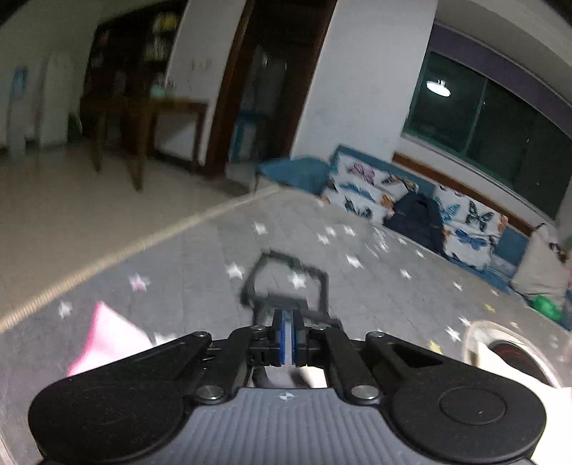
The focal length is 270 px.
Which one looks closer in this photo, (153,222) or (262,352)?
(262,352)

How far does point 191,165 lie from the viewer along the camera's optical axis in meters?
2.510

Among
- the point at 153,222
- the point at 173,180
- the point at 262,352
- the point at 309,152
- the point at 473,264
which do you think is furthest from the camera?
the point at 173,180

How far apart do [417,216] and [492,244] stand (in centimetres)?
67.4

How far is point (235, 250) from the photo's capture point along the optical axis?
34.8cm

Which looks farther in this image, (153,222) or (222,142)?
(222,142)

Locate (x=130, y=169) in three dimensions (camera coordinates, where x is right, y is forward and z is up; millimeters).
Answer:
(-1638, 2316, 856)

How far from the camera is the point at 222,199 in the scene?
2211 millimetres

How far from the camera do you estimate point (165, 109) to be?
178.0 centimetres

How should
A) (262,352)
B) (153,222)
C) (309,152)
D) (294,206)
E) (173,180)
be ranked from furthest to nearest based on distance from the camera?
(173,180)
(309,152)
(153,222)
(294,206)
(262,352)

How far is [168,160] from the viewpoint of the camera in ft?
8.554

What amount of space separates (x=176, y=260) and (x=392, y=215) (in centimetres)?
139.3

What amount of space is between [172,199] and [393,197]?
5.494 feet

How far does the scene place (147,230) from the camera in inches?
60.86

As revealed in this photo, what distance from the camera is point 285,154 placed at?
215.3 cm

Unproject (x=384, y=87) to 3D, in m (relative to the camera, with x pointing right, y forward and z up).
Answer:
(0.719, 1.607, 1.220)

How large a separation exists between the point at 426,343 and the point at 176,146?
287.0 cm

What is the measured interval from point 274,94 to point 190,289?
349.3cm

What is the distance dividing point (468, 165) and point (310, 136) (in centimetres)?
153.8

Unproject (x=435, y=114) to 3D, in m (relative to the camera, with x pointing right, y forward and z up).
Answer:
(1.443, 2.062, 1.345)

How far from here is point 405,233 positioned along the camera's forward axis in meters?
1.413

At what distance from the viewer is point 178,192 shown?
2.112m
